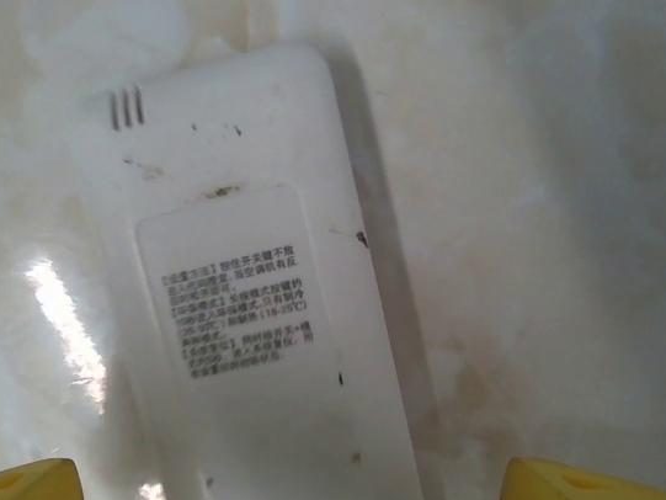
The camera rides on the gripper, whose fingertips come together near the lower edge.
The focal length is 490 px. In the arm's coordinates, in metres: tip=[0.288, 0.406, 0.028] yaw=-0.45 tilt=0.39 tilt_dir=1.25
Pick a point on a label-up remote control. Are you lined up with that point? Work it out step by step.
Label-up remote control: pixel (252, 357)
Going straight down, the gripper lands at: (292, 483)
Error right in the image ~ -0.007 m
Error up in the image ~ 0.024 m
Image right, in the arm's axes = (cos(yaw), sin(yaw)) = (cos(-0.45), sin(-0.45)) = (0.900, -0.435)
Image up, in the arm's axes = (-sin(yaw), cos(yaw)) = (0.435, 0.900)
Move = error right * image right + error up * image up = -0.007 * (0.900, -0.435) + 0.024 * (0.435, 0.900) = (0.004, 0.025) m
Target = tip + move = (0.288, 0.406) + (0.004, 0.025) = (0.292, 0.431) m
Length of the move = sqrt(0.004**2 + 0.025**2) = 0.025 m
Lined up (within 0.02 m)? 0.025 >= 0.02, so no
